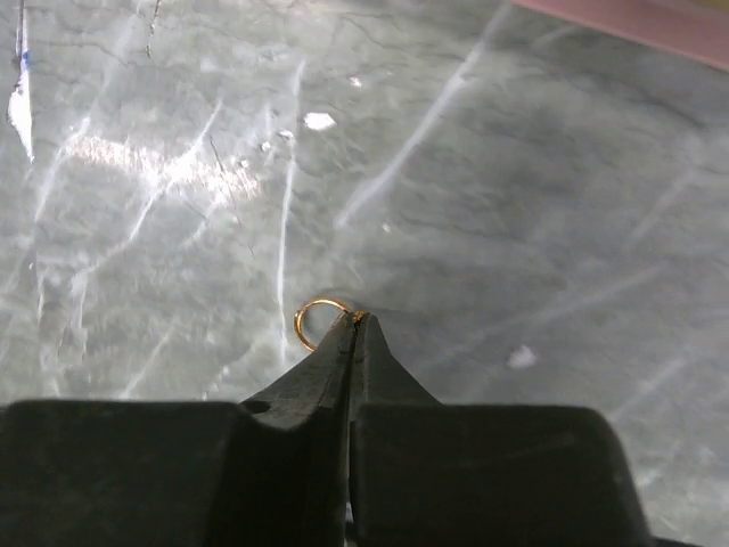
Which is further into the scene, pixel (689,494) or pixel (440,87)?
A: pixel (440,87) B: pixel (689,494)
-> B: pixel (689,494)
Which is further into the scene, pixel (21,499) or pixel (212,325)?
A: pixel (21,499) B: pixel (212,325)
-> B: pixel (212,325)
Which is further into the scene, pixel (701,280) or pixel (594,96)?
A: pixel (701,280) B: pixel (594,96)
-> A: pixel (701,280)
